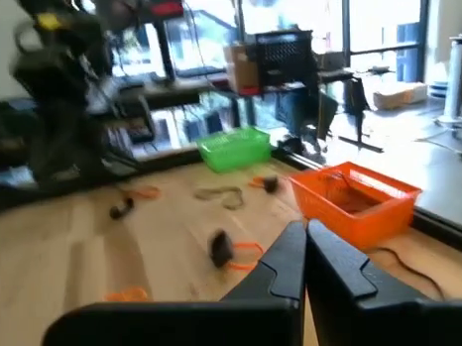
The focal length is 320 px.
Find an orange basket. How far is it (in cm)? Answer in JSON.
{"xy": [356, 201], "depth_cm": 48.7}
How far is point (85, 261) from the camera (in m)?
0.418
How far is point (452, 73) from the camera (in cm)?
350.9
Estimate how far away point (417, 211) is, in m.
0.416
